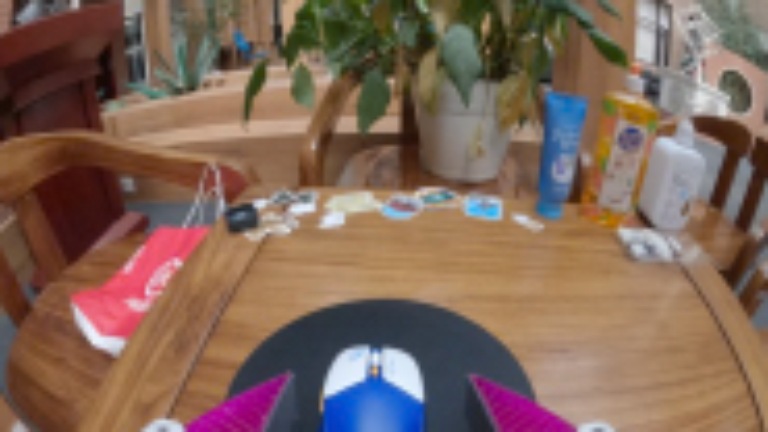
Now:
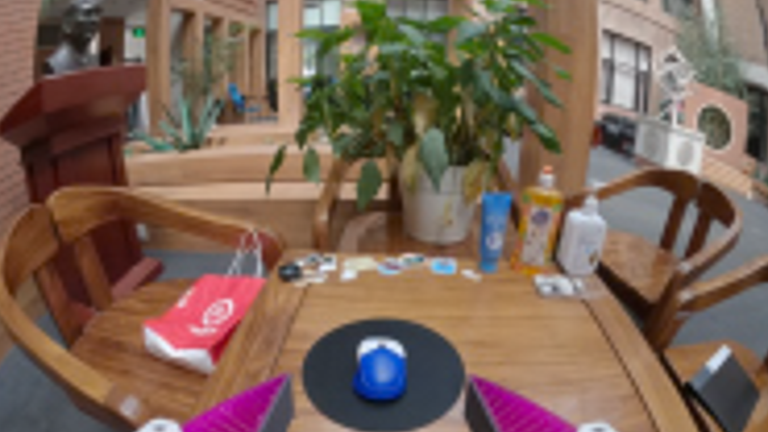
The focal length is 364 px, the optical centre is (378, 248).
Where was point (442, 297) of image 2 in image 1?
[486, 257]
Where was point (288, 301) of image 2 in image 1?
[229, 265]
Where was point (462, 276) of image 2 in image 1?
[514, 223]
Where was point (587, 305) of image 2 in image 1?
[689, 276]
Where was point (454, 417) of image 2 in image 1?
out of view
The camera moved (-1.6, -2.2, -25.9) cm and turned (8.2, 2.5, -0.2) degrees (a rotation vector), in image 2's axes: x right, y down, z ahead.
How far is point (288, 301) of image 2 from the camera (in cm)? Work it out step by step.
Same point in image 1: (229, 265)
Lens distortion: too large to triangulate
Depth ≈ 59.7 cm
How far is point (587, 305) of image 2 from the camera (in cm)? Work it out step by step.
Same point in image 1: (689, 276)
Lens distortion: too large to triangulate
Depth ≈ 59.2 cm
